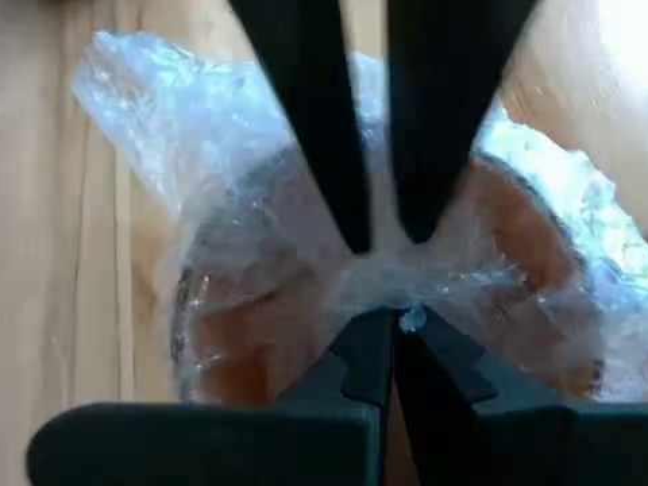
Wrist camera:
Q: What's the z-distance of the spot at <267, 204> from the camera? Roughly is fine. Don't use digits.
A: Ten centimetres
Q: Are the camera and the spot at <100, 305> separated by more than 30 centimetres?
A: No
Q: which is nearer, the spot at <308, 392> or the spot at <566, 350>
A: The spot at <308, 392>
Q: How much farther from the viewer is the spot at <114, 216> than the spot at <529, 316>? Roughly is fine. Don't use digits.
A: Eight centimetres
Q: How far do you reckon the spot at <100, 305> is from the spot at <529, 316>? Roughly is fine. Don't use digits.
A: Fifteen centimetres
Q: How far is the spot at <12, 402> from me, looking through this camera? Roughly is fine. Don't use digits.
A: Seventeen centimetres
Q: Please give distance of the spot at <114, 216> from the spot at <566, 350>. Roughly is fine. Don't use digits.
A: Seventeen centimetres
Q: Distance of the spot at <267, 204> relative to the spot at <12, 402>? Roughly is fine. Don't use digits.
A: Fourteen centimetres
